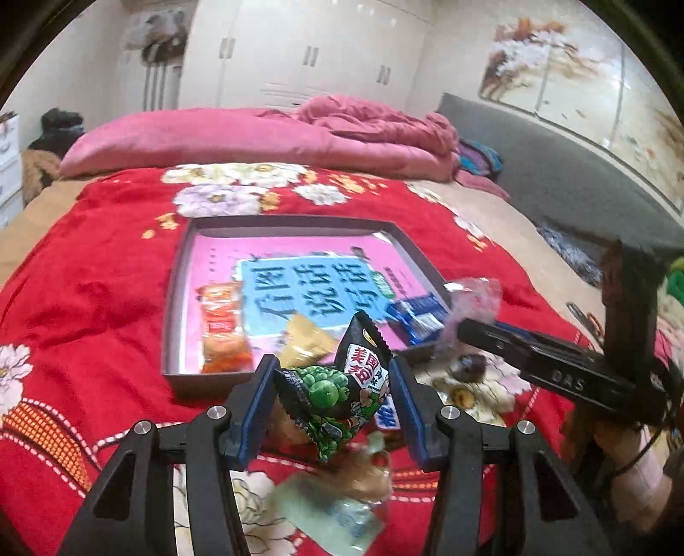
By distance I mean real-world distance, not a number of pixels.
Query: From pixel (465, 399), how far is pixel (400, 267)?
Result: Approximately 20.2 cm
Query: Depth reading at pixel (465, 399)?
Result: Approximately 22.1 cm
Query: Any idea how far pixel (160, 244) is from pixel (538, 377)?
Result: Approximately 39.7 cm
